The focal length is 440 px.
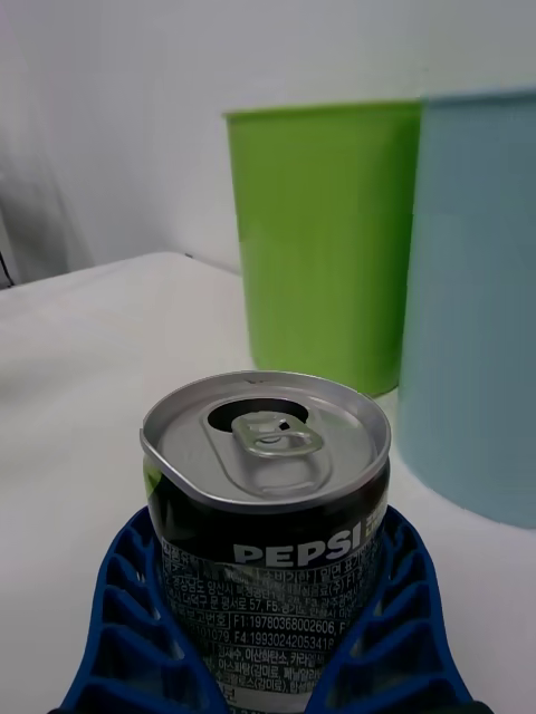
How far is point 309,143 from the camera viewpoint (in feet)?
0.878

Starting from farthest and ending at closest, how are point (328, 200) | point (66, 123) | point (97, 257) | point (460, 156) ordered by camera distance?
point (97, 257) → point (66, 123) → point (328, 200) → point (460, 156)

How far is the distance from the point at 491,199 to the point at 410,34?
10.31 inches

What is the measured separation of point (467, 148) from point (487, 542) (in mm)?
206

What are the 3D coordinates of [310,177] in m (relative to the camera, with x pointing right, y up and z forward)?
(0.030, 0.116, 0.278)

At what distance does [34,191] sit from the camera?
150.5 cm

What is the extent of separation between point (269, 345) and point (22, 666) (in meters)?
0.255

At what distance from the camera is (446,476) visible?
0.883ft

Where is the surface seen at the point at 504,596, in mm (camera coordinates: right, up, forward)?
(121, -118, 217)

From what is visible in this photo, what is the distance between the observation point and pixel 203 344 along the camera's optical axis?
48.7 centimetres

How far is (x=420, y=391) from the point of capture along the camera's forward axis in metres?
0.268

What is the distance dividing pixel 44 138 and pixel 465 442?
4.550 ft

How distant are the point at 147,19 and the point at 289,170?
54.2 cm

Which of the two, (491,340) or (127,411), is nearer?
(491,340)

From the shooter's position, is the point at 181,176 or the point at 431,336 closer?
the point at 431,336

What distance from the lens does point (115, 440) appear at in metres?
0.347

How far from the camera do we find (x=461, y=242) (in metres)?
0.207

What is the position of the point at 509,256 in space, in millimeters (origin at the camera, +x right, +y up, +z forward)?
(108, 46, 190)

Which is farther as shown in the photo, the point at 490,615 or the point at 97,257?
the point at 97,257

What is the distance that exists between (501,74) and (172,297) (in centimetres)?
44.6

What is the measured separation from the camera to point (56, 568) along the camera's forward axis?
0.813ft

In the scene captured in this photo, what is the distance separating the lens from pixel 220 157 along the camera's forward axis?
61.8cm

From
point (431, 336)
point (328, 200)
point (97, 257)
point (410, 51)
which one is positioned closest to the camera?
point (431, 336)
